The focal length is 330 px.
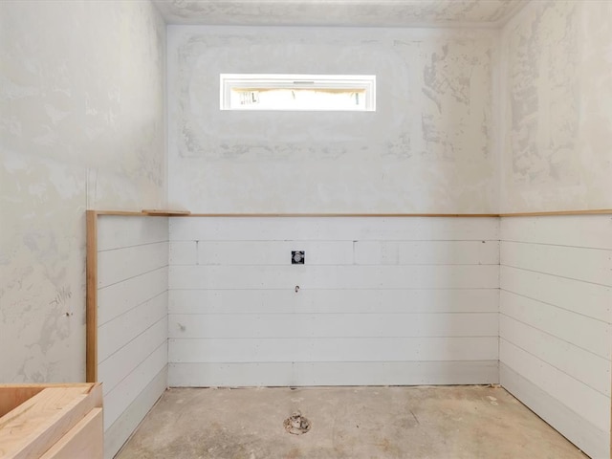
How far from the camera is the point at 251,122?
2277 mm

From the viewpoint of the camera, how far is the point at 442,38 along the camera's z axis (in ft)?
7.52

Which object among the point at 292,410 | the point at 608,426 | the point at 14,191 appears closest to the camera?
the point at 14,191

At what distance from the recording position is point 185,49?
7.42 ft

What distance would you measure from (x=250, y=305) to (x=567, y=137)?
2149 millimetres

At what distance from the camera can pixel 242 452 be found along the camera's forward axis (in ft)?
5.39

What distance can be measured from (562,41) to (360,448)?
8.07ft

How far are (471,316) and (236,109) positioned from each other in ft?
7.22

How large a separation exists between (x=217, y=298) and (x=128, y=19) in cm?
173

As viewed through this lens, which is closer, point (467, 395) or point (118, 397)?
point (118, 397)

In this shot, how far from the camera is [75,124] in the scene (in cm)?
133

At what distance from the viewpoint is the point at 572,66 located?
1.75m

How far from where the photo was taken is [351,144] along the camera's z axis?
2.29 meters

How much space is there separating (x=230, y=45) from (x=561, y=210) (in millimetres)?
2309

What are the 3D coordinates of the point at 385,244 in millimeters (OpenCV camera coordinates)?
(561, 104, 2289)

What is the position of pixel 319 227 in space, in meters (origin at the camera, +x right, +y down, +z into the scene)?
(0.10, -0.02, 2.28)

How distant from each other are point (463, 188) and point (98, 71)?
7.45 feet

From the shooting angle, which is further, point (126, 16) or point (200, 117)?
point (200, 117)

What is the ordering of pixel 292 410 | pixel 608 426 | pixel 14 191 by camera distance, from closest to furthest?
pixel 14 191 < pixel 608 426 < pixel 292 410

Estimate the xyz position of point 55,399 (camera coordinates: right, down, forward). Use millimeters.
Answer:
(-543, 368, 708)

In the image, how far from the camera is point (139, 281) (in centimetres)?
184

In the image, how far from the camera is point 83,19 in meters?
1.38
